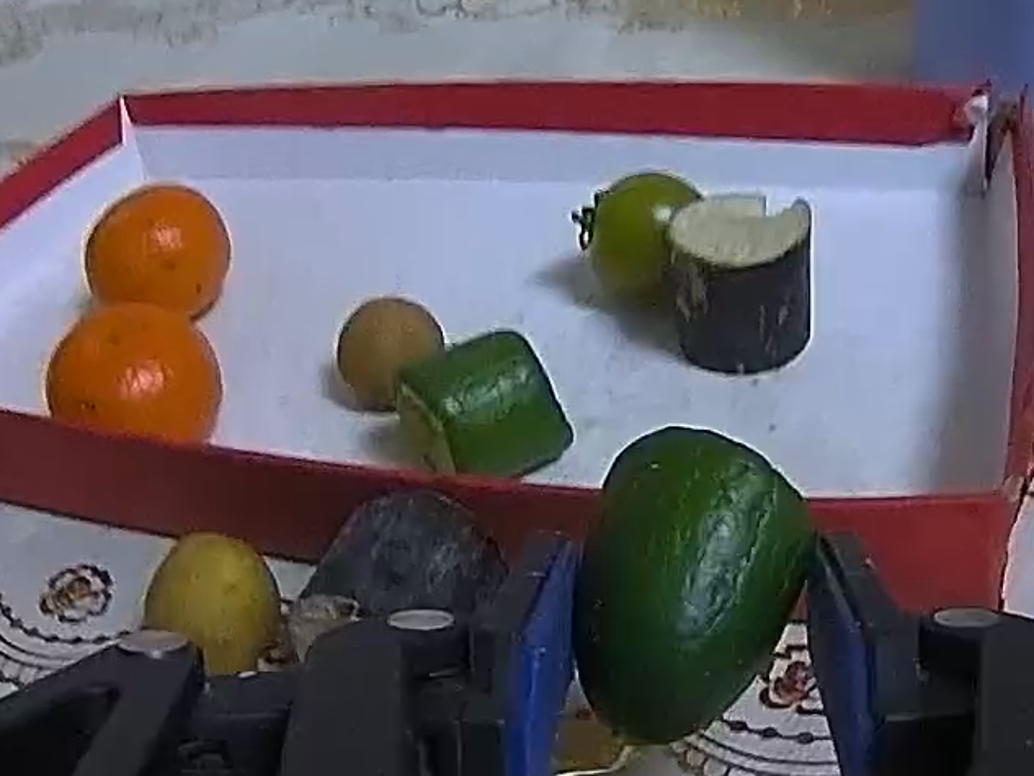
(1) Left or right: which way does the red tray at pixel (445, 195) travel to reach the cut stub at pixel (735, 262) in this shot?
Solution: right
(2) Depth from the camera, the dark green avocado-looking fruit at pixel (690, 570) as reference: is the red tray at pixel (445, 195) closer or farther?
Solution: farther
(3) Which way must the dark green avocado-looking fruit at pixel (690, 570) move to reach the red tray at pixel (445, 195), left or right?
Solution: left
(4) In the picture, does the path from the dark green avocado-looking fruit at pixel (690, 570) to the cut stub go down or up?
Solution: up
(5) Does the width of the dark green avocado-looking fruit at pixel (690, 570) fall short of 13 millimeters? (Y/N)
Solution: N
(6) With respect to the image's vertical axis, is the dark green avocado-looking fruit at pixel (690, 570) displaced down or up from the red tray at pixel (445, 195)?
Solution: down
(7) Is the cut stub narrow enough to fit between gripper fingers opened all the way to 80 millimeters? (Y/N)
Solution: Y
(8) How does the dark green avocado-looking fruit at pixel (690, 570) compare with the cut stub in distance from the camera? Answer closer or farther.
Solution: closer
